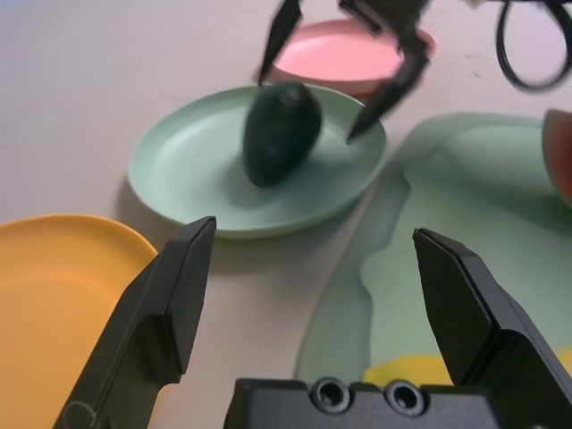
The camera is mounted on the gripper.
Operator: dist the point at (175, 360) to the avocado at pixel (281, 135)?
(A) 17.7 cm
(B) 50.8 cm
(C) 30.0 cm
(D) 10.5 cm
Robot: A
Operator: Let me know whether the green plate at pixel (161, 169) is farther from the camera than 15 cm.
(A) No
(B) Yes
Robot: B
Operator: Would you say the point at (175, 360) sits under 20 cm away from the camera?
(A) No
(B) Yes
Robot: B
Operator: depth from camera for the avocado at pixel (281, 135)
(A) 11.0 cm
(B) 5.1 cm
(C) 23.7 cm
Robot: C
Operator: Compute the depth of the point at (441, 79) in camera coordinates.
(A) 35.6 cm
(B) 57.9 cm
Robot: A
